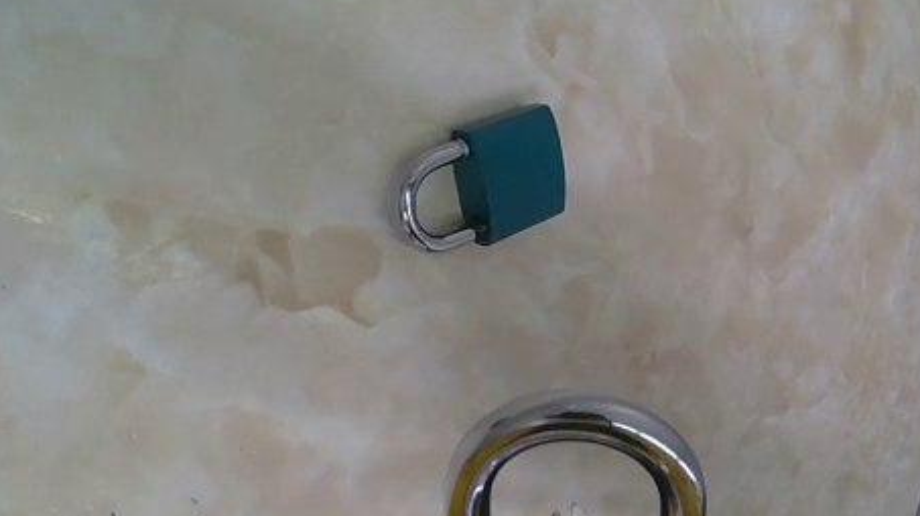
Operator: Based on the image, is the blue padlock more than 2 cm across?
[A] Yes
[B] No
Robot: A
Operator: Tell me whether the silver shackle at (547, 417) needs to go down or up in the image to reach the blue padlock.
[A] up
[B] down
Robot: A
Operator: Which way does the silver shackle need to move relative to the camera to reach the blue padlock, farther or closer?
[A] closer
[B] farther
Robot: B
